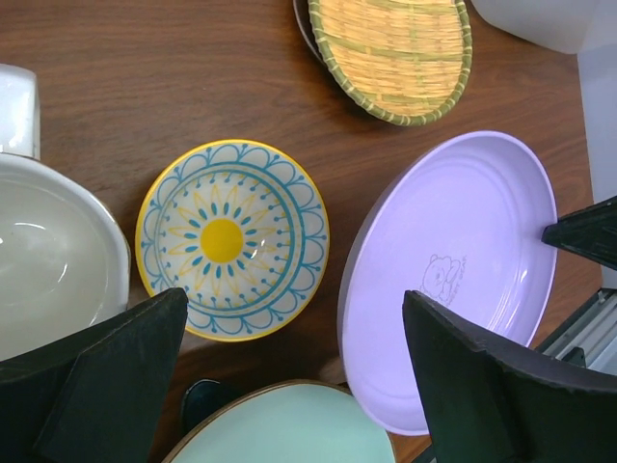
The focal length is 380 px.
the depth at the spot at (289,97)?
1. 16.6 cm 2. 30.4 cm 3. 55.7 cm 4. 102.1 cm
2
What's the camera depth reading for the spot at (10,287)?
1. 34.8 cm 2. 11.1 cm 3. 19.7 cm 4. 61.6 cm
3
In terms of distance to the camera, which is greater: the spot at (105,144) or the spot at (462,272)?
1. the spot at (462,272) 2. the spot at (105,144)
1
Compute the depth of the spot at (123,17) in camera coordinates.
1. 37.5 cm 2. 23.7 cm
2
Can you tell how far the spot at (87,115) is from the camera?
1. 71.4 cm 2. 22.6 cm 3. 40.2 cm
2
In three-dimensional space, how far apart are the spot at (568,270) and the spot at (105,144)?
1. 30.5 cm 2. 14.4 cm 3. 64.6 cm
3
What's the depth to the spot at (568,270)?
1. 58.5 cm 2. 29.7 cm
1
